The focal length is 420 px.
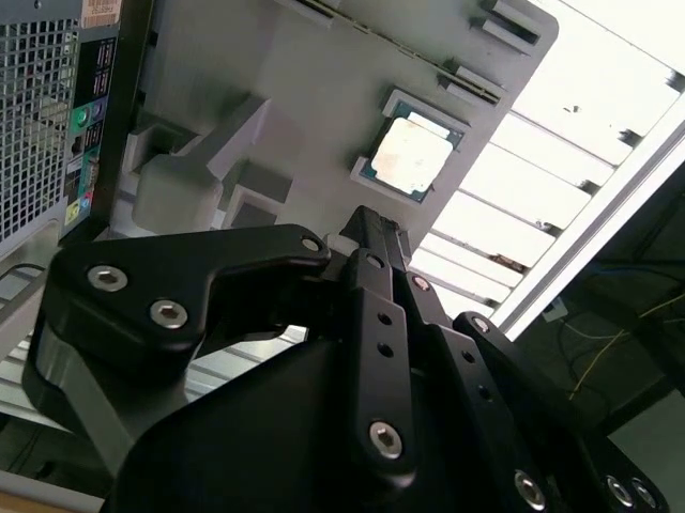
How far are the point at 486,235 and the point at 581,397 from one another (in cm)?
159.2

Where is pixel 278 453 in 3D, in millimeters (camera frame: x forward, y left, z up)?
(62, 9, -29)

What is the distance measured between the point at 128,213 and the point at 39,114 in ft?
0.428

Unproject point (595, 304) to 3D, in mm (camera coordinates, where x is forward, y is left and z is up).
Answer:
(1335, -809, -158)

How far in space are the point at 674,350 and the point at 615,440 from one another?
473 mm

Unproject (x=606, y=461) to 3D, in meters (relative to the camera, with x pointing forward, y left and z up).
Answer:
(0.082, -0.052, -0.041)

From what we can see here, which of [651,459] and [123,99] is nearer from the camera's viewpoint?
[123,99]

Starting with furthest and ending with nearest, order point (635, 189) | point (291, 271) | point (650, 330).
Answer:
point (650, 330) > point (635, 189) > point (291, 271)

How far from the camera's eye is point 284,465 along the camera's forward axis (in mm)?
60

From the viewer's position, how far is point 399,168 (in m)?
0.281

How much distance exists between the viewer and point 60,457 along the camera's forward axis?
78.92 inches

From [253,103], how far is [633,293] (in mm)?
1436

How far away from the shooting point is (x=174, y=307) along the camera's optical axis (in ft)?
0.239

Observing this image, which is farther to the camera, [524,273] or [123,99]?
[524,273]

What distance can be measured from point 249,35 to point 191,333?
0.782 feet

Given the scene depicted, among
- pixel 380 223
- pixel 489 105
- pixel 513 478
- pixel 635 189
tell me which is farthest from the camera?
pixel 635 189

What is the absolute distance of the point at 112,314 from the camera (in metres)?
0.066

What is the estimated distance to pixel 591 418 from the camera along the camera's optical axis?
165.5 centimetres

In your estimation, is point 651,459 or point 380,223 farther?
point 651,459

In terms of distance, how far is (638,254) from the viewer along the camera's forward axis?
121.4cm

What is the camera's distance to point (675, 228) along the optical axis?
1.167m

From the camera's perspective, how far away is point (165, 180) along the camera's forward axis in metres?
0.158
